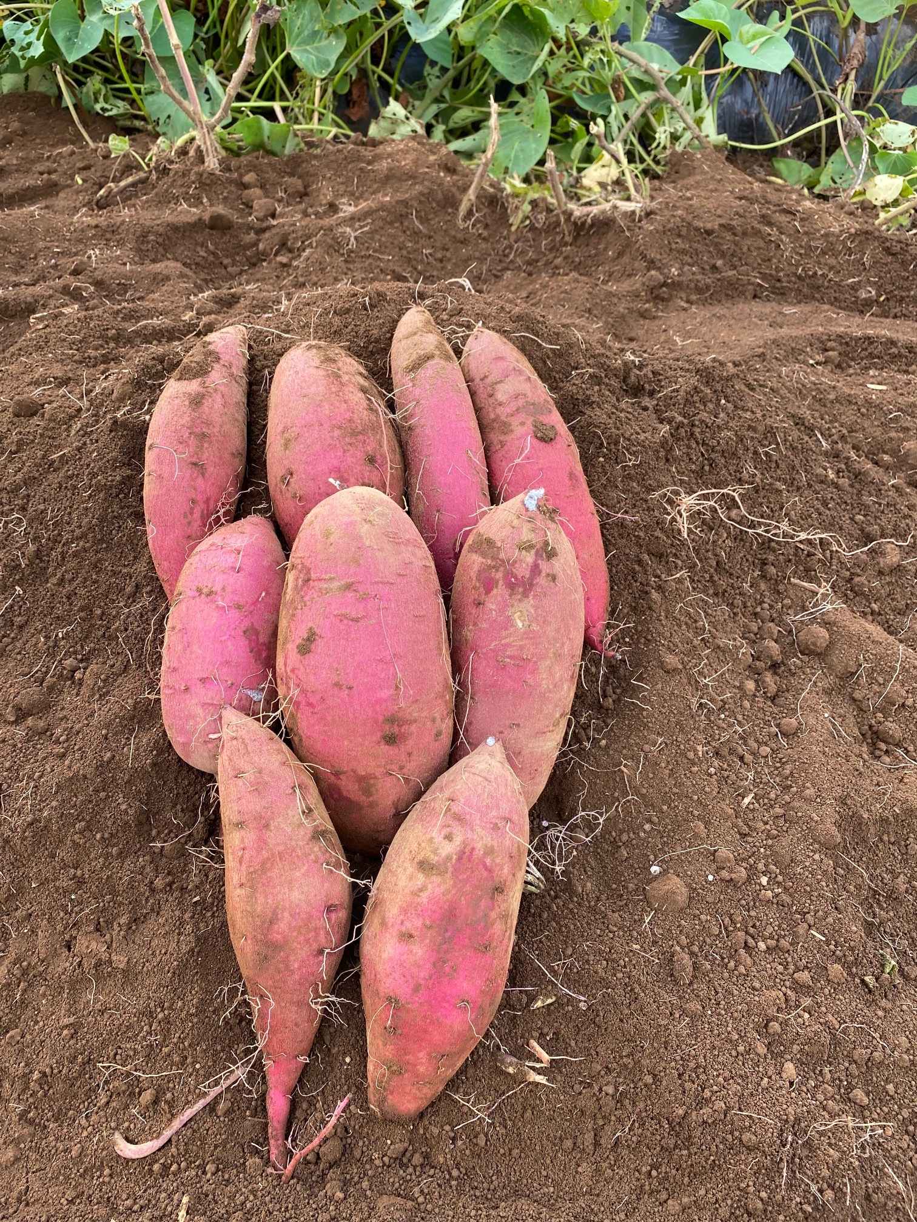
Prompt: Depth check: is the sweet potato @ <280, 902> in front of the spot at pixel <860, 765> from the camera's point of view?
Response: Yes

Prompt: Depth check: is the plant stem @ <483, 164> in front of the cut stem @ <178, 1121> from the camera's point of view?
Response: No

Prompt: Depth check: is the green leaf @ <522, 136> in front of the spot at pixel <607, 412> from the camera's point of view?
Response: No

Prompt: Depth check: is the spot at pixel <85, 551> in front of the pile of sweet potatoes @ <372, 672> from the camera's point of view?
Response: No

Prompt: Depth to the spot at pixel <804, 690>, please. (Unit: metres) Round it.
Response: The camera is 0.65 m from the spot at pixel <804, 690>.

